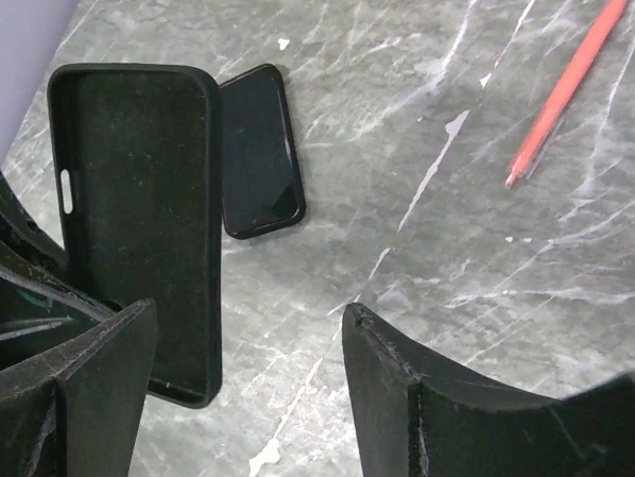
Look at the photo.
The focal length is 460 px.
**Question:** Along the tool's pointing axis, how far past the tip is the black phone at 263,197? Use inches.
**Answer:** 8 in.

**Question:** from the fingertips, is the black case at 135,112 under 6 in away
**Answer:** Yes.

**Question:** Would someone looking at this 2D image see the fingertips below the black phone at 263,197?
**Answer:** Yes.

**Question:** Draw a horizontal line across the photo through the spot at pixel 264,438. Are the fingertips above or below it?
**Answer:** Above.

